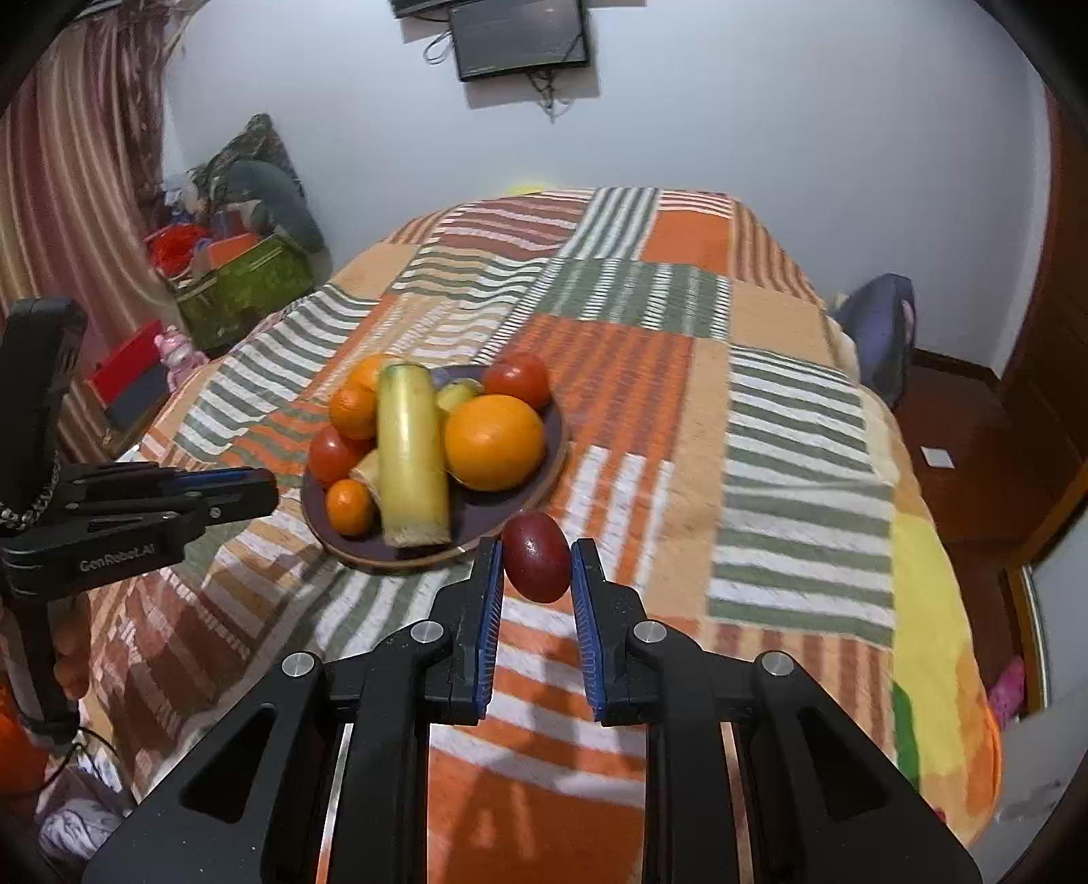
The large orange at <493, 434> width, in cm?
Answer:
around 5.9cm
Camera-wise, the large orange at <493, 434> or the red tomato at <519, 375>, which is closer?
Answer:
the large orange
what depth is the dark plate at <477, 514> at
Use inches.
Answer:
around 9.9in
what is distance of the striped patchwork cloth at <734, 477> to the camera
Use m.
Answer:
around 0.248m
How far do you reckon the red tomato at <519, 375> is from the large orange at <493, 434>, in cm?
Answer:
around 5.9cm
